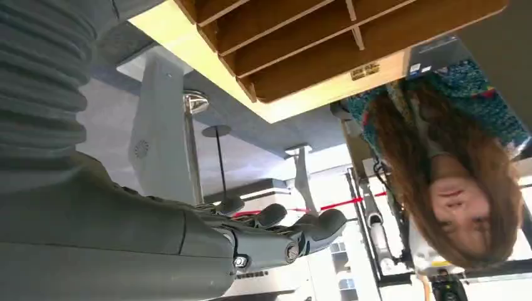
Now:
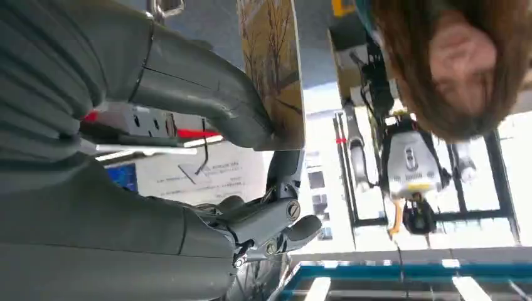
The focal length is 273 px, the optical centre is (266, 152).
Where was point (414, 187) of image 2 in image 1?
[440, 264]
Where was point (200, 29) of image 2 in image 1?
[222, 117]
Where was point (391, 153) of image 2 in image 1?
[410, 230]
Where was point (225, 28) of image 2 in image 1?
[244, 115]
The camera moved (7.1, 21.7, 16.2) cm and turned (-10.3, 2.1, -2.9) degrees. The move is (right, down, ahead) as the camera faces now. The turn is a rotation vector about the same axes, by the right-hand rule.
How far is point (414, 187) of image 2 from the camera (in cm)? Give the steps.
Same point in image 1: (440, 264)
Lens distortion: small
With the camera's turn undone = (440, 264) rotated by (10.3, -2.1, 2.9) degrees = (413, 216)
Disparity in y = 216 - 187 = 29 px
Pixels from centre = 216 - 152 = 64 px
Depth = (focal length * move down - pixels from centre * move ahead) / disparity = (273 * 21.7 - 64 * 16.2) / 29 = (5924.1 - 1036.8) / 29 = 4887.3 / 29 = 168.5 cm
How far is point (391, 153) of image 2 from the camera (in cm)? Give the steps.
Same point in image 1: (410, 230)
Lens distortion: small
With the camera's turn undone = (410, 230) rotated by (10.3, -2.1, 2.9) degrees = (390, 185)
Disparity in y = 185 - 153 = 32 px
Pixels from centre = 185 - 152 = 33 px
Depth = (focal length * move down - pixels from centre * move ahead) / disparity = (273 * 21.7 - 33 * 16.2) / 32 = (5924.1 - 534.6) / 32 = 5389.5 / 32 = 168.4 cm
